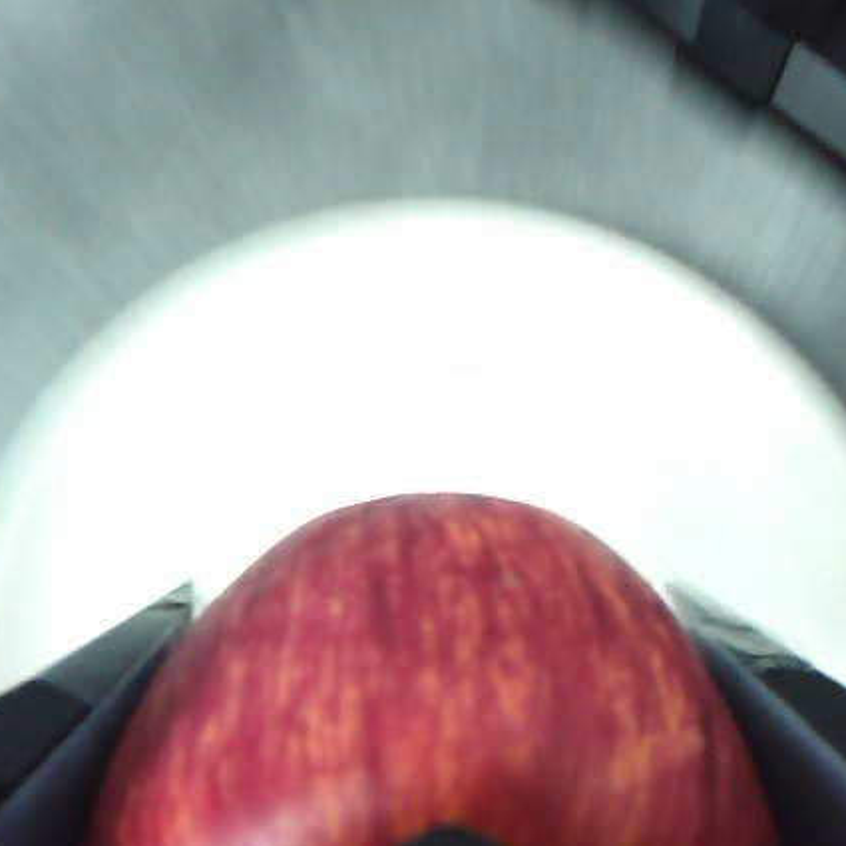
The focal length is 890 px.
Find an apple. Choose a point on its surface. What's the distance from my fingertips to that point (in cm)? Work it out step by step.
Where the fingertips would meet: pixel (433, 598), depth ≈ 13.4 cm
Apple: pixel (428, 665), depth ≈ 8.1 cm
Forward = object depth − fingertip depth = 8.1 − 13.4 = -5.3 cm
Right of the fingertips ≈ 0.0 cm
Down from the fingertips ≈ -0.4 cm
Distance = √(forward² + right² + down²) = √((-5.3)² + 0.0² + (-0.4)²) = 5.3 cm
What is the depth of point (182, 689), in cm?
8.8
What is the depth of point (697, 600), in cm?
12.1
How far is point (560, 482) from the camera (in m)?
0.21
